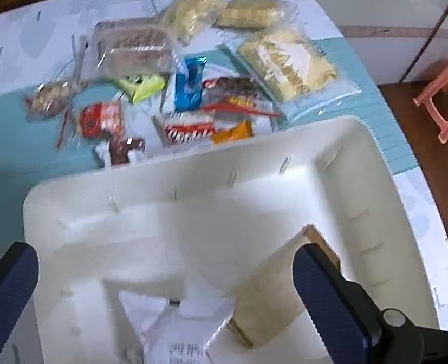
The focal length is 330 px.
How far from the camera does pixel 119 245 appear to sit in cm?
31.1

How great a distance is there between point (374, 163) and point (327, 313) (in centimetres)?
24.3

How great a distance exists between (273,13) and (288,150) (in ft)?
0.708

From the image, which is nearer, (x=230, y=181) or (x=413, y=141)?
(x=230, y=181)

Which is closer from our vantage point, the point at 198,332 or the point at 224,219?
the point at 198,332

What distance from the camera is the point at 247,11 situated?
0.416m

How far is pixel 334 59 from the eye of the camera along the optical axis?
1.476 ft

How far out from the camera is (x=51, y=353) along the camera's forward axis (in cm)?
19.9

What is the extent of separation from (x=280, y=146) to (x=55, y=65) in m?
0.313

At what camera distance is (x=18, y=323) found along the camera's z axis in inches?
10.45

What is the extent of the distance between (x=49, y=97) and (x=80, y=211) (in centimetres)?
14.7

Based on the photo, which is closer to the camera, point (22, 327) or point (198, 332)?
point (198, 332)

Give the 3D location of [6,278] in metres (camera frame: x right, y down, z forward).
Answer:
(-0.060, 0.029, 0.078)

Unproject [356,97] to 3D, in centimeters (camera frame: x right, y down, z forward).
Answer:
(18.7, -11.1, 42.7)

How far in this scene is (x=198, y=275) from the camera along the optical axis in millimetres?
311

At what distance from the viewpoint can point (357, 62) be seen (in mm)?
455

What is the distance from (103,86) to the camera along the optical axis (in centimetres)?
38.3

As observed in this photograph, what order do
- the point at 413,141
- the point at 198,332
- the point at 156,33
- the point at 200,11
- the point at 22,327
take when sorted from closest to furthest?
the point at 198,332
the point at 22,327
the point at 156,33
the point at 200,11
the point at 413,141

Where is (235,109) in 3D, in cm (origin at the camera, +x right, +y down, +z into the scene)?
(1.3, -7.5, 34.4)

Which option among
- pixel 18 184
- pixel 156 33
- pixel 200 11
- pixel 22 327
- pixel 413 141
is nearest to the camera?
pixel 22 327

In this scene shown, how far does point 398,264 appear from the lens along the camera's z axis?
282 millimetres

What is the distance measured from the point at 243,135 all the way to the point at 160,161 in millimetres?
106

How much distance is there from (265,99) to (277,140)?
0.096m
